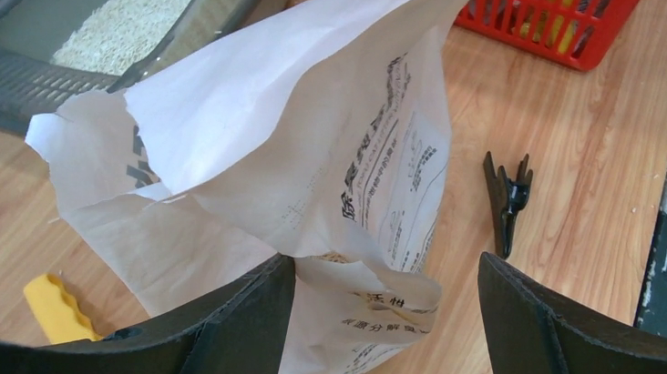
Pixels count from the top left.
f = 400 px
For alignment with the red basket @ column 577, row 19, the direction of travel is right.
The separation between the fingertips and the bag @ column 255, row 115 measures 8.1 cm.
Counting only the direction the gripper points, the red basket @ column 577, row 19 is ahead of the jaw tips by 28.3 cm.
